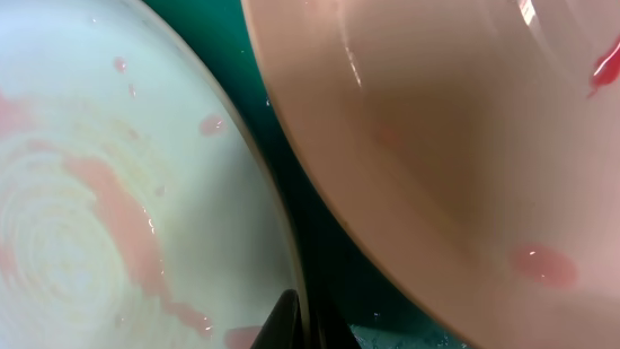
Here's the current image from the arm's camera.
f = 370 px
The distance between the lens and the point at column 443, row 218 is 8.5 centimeters.
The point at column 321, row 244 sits 9.5 centimeters from the camera.
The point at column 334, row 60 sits 8.3 centimeters from the camera.
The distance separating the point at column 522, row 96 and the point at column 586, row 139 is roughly 1.5 centimeters.
